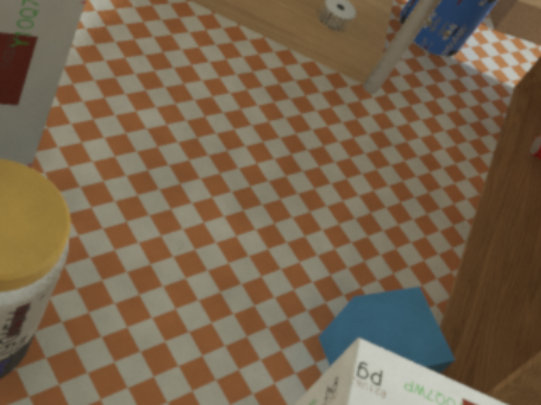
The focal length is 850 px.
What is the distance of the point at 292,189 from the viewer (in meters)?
0.671

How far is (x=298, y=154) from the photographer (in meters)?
0.697

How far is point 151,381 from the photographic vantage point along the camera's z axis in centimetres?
53.0

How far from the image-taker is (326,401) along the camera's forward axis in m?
0.349

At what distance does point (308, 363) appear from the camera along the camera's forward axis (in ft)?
1.906
